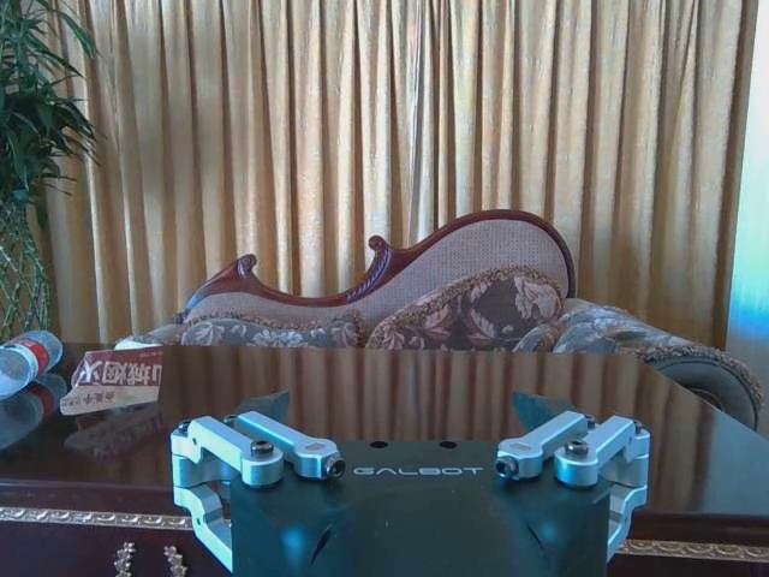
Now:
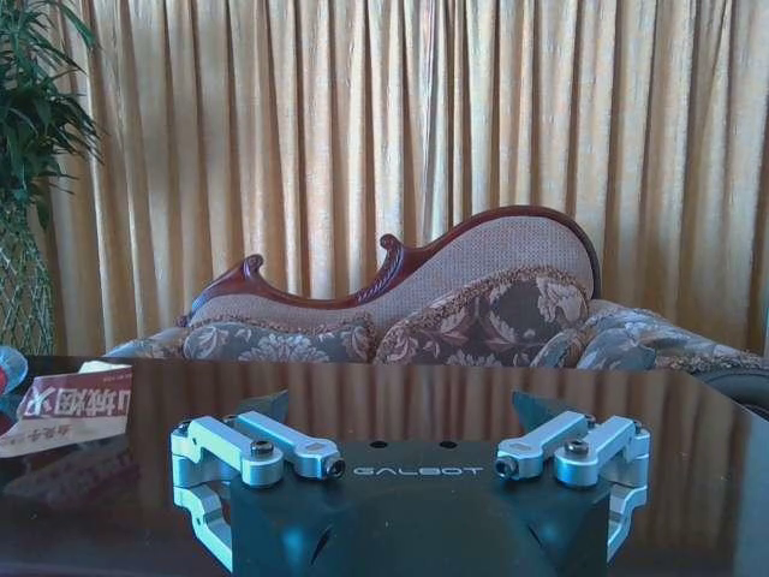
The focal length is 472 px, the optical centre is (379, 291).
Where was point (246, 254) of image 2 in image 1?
[240, 254]
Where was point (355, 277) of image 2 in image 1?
[344, 276]
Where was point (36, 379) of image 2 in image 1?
[86, 353]
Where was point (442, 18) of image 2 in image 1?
[428, 31]
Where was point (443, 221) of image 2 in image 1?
[429, 224]
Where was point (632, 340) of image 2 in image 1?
[597, 333]
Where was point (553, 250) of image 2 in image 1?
[530, 252]
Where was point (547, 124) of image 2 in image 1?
[527, 132]
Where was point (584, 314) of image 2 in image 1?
[558, 311]
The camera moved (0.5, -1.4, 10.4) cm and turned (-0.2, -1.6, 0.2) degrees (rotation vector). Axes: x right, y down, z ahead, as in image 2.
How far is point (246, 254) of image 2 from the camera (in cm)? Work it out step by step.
Match in image 1: (240, 254)
Lens distortion: small
Corrected for the turn = (240, 254) rotated by (0.2, 1.6, -0.2) degrees = (254, 253)
Parallax in x = 254 - 246 = 8 px, too small to triangulate
Depth ≈ 249.4 cm
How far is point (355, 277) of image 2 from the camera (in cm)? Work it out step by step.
Match in image 1: (344, 276)
Lens distortion: small
Corrected for the turn = (344, 276) rotated by (0.2, 1.6, -0.2) degrees = (357, 274)
Parallax in y = 274 - 277 = -3 px, too small to triangulate
Depth ≈ 244.1 cm
